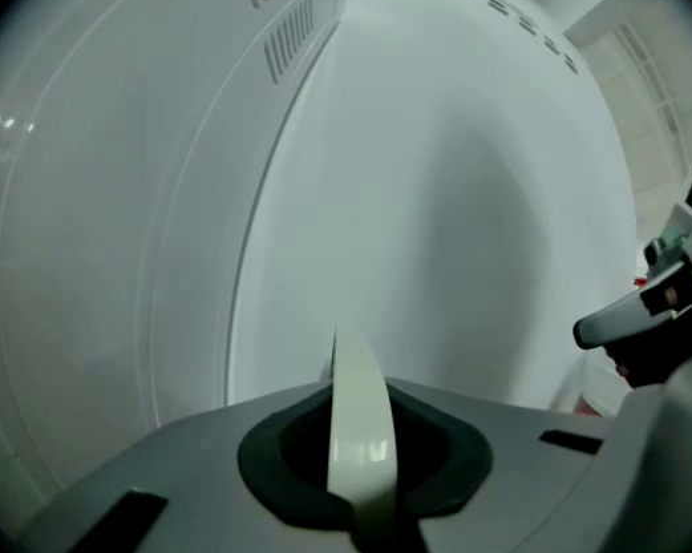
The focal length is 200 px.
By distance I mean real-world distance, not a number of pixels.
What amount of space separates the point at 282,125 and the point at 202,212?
0.501 feet

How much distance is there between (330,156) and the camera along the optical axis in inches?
8.10

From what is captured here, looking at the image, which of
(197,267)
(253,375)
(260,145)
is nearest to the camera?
(197,267)

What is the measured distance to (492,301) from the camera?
8.63 inches

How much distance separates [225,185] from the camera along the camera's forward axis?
142 millimetres

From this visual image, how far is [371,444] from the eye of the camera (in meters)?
0.06

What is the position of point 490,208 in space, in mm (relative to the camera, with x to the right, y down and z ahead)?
(186, -92, 217)

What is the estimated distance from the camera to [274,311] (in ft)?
0.67

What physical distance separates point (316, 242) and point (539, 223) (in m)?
0.33

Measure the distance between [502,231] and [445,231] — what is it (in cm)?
9.1

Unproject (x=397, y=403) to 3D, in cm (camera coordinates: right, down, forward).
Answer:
(2.1, 5.3, 7.2)

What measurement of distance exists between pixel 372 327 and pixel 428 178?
0.18 meters

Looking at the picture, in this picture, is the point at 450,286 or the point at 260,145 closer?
the point at 260,145

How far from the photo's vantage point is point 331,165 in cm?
20.6

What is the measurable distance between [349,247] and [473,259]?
15.1 centimetres

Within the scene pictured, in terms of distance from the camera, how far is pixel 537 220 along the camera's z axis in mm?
222

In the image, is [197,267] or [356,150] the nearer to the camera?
[197,267]

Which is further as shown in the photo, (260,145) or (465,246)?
(465,246)

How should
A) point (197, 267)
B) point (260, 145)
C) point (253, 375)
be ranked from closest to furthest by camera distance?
point (197, 267), point (260, 145), point (253, 375)

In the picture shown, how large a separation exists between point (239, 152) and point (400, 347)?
0.815ft

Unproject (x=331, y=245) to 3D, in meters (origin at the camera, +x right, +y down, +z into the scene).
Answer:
(-0.015, -0.033, 0.207)

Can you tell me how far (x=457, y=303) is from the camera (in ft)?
0.71

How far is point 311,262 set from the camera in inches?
8.11
